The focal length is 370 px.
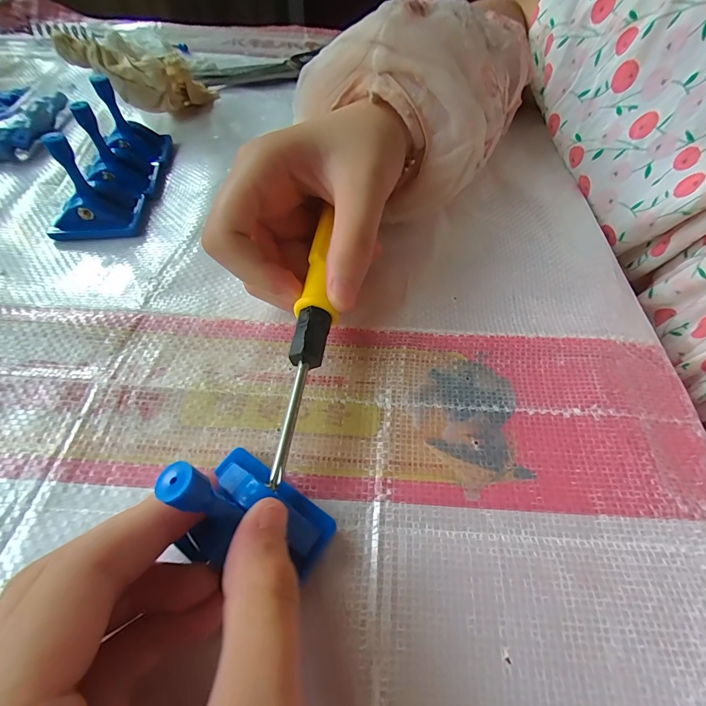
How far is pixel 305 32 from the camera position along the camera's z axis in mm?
393

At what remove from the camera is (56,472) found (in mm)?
128

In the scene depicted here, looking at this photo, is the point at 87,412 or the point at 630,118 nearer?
the point at 87,412

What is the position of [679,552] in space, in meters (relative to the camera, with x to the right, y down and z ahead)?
(0.104, 0.063, 0.118)

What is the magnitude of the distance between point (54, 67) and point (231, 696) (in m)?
0.421

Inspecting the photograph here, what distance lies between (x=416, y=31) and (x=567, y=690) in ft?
0.784

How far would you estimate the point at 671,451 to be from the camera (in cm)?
13.8

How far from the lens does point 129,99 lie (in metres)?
0.259

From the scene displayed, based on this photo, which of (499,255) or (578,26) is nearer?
(499,255)

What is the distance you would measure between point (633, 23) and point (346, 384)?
0.880ft

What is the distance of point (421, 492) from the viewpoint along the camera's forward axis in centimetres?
12.8

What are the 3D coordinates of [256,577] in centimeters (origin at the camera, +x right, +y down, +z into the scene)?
(-2.2, 5.2, 8.6)

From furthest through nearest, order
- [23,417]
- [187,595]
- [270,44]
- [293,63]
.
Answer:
[270,44] > [293,63] > [23,417] > [187,595]

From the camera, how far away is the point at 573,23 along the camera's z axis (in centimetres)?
24.1

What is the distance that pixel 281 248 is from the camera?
168mm

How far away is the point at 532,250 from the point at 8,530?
249 millimetres

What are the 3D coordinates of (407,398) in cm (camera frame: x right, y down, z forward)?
(2.2, 1.8, 14.8)

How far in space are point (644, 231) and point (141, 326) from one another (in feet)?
0.899

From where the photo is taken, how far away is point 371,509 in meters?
0.125

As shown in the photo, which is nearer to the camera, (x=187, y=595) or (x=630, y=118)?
(x=187, y=595)

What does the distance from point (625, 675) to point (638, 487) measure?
0.184 ft

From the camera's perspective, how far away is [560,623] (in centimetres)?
10.7

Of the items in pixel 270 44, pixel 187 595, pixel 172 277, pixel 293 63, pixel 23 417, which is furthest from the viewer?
pixel 270 44
